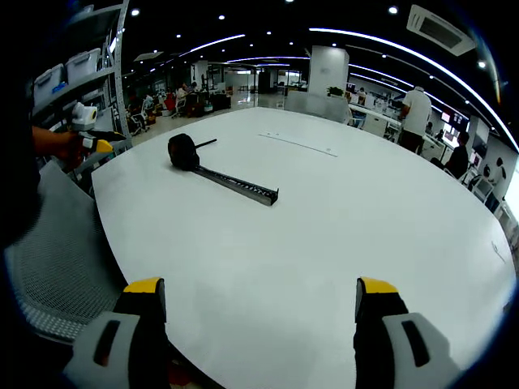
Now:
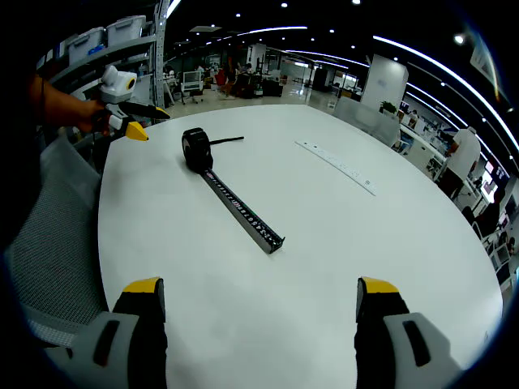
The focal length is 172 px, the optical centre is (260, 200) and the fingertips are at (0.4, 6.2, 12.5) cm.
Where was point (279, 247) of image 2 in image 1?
[276, 199]
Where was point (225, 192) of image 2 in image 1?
[218, 176]
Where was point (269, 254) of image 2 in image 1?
[270, 206]
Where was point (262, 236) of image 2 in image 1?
[260, 194]
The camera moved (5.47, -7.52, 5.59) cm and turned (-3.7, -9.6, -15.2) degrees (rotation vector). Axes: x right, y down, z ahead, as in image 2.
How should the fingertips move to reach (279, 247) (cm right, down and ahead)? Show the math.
In image 1: (276, 199)
Lens distortion: small
Corrected for the turn = (276, 199) rotated by (3.7, 9.6, 15.2) degrees = (307, 196)
Parallax in y = 196 - 247 = -51 px
Pixels from centre = 196 - 200 = -4 px
Depth = (focal length * move down - pixels from centre * move ahead) / parallax = (172 * (-7.52) - (-4) * 5.59) / (-51) = (-1293.44 - (-22.36)) / (-51) = -1271.08 / (-51) = 24.9 cm
Right of the camera ~ 2.8 cm
Down from the camera ~ 7.0 cm
Offset = (right, down, depth) - fingertips = (2.8, 7.0, 24.9) - (0.4, 6.2, 12.5) = (2.4, 0.8, 12.4) cm
Is that point where the fingertips would close? no
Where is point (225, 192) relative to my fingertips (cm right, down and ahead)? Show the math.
In image 1: (218, 176)
Lens distortion: small
Corrected for the turn = (218, 176) rotated by (3.7, 9.6, 15.2) degrees = (256, 159)
Parallax in y = 159 - 192 = -33 px
Pixels from centre = 159 - 200 = -41 px
Depth = (focal length * move down - pixels from centre * move ahead) / parallax = (172 * (-7.52) - (-41) * 5.59) / (-33) = (-1293.44 - (-229.19)) / (-33) = -1064.25 / (-33) = 32.2 cm
Right of the camera ~ -6.8 cm
Down from the camera ~ -1.6 cm
Offset = (right, down, depth) - fingertips = (-6.8, -1.6, 32.2) - (0.4, 6.2, 12.5) = (-7.2, -7.8, 19.7) cm
Is that point where the fingertips would close? no
